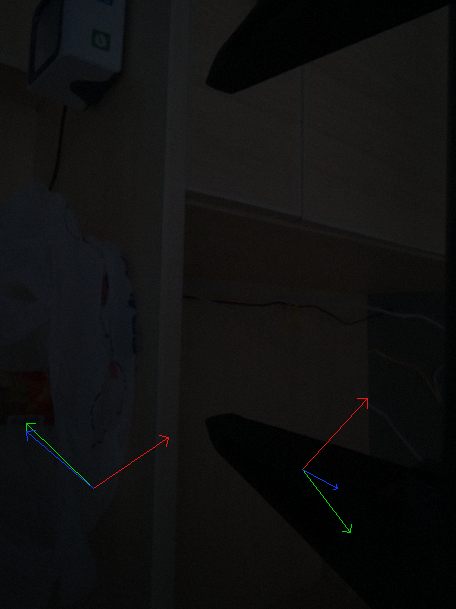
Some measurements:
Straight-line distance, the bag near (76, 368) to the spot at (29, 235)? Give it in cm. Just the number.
14.0

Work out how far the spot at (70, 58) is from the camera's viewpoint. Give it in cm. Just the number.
36.9

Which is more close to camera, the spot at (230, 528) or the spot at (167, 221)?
spot at (167, 221)

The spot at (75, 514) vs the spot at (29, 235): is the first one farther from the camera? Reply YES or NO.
NO

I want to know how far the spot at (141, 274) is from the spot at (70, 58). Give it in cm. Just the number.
21.7

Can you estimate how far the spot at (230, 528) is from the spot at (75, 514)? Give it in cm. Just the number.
71.2

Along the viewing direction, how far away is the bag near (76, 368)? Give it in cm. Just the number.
31.8

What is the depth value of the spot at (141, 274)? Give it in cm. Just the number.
33.6

